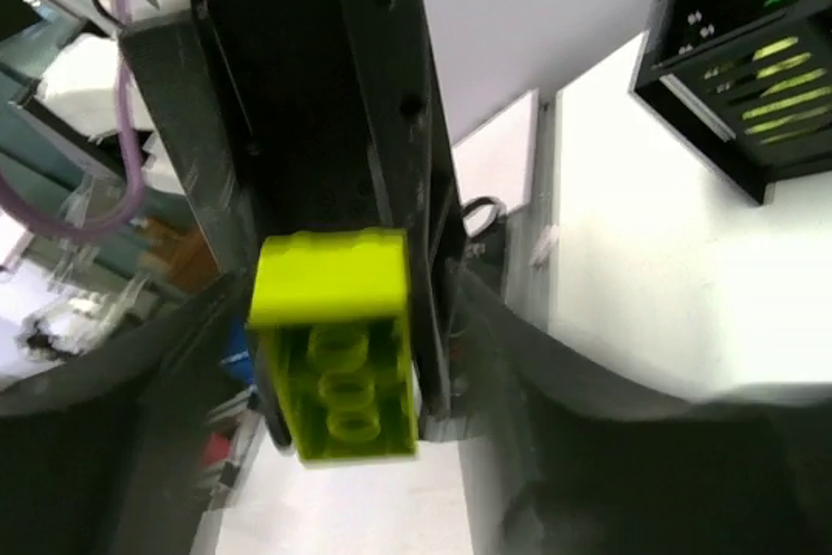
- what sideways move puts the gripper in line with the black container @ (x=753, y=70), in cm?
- 20.2 cm right
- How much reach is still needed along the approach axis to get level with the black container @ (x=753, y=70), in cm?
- 17.4 cm
